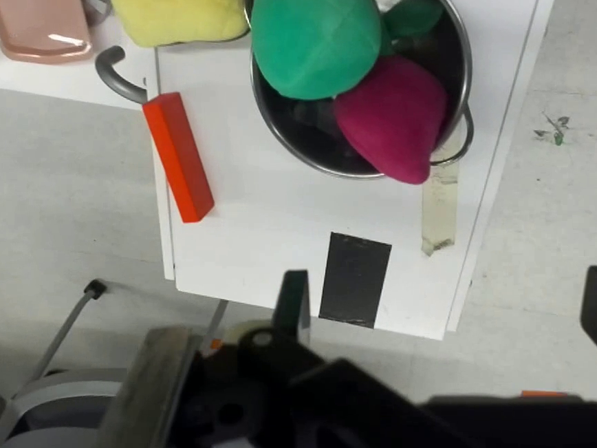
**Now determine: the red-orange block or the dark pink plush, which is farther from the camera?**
red-orange block

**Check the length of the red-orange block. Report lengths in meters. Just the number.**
0.091

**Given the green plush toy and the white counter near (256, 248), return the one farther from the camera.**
white counter

